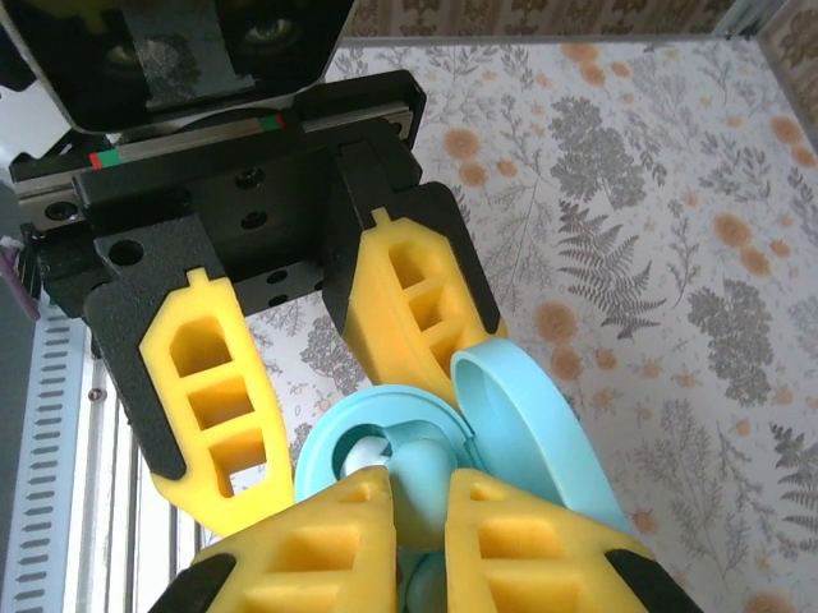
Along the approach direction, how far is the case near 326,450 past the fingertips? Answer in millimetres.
8 mm
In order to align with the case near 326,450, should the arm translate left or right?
Left
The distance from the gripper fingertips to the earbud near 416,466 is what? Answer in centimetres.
0.8 cm
